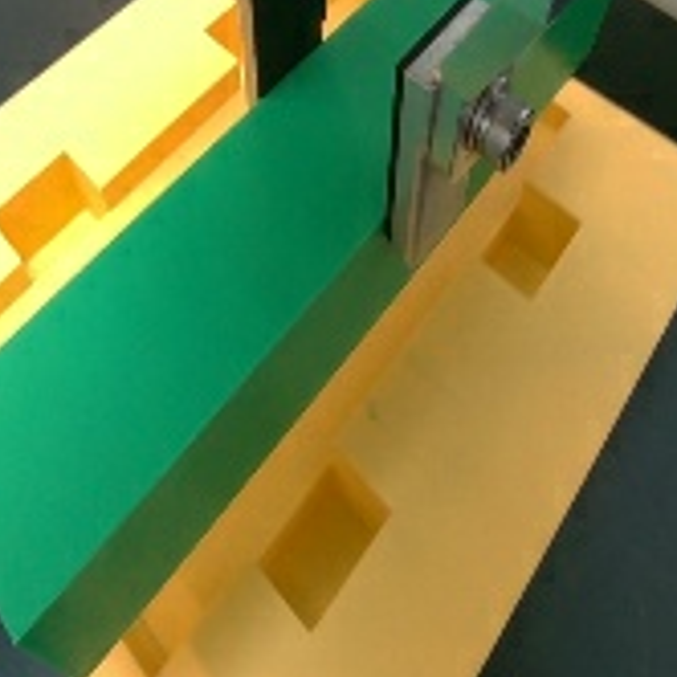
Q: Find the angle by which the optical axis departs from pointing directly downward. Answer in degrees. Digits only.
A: 31
